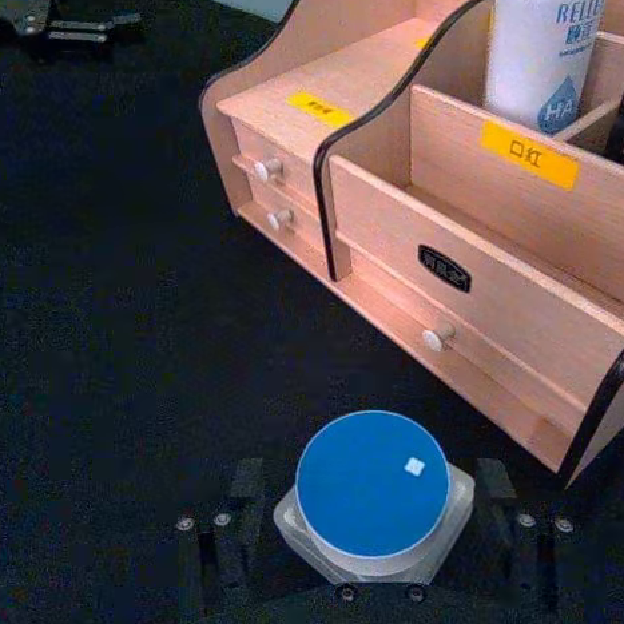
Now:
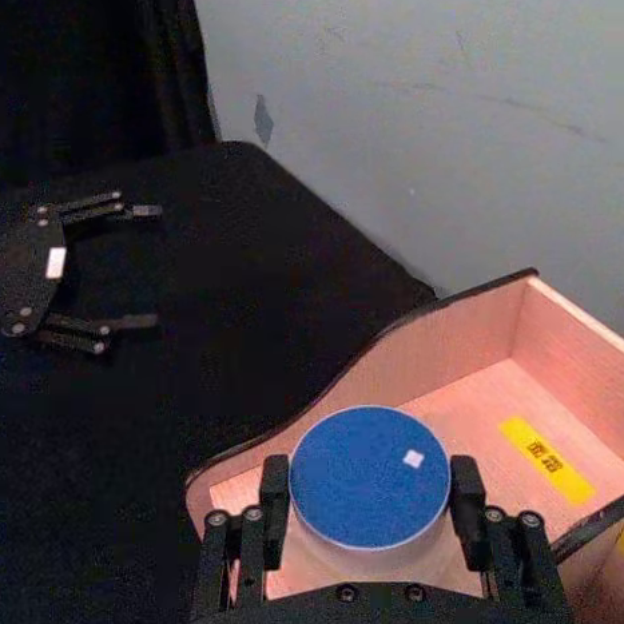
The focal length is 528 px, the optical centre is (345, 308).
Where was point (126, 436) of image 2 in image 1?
[126, 167]
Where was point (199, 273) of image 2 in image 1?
[145, 71]
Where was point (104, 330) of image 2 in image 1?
[101, 28]
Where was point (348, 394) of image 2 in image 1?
[302, 26]
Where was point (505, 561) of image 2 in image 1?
on the gripper
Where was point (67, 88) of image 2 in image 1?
out of view
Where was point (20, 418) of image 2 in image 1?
[29, 175]
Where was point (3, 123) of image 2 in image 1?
out of view
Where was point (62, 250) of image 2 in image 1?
out of view
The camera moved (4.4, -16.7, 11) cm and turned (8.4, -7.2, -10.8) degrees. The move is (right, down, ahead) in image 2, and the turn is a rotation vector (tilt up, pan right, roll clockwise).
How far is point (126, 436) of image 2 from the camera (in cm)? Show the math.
Match in image 1: (126, 167)
Lens distortion: small
Without the rotation = (126, 167) rotated by (-8.4, 7.2, 10.8) degrees = (226, 221)
Parallax in y = 221 - 436 = -215 px
Pixels from centre = 221 - 308 = -87 px
Depth = (focal length * move down - pixels from centre * move ahead) / parallax = (528 * (-16.7) - (-87) * 11) / (-215) = (-8817.6 - (-957)) / (-215) = -7860.6 / (-215) = 36.6 cm
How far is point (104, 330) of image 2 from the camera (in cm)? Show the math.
Match in image 1: (101, 28)
Lens distortion: small
Without the rotation = (101, 28) rotated by (-8.4, 7.2, 10.8) degrees = (233, 100)
Parallax in y = 100 - 330 = -230 px
Pixels from centre = 100 - 308 = -208 px
Depth = (focal length * move down - pixels from centre * move ahead) / parallax = (528 * (-16.7) - (-208) * 11) / (-230) = (-8817.6 - (-2288)) / (-230) = -6529.6 / (-230) = 28.4 cm
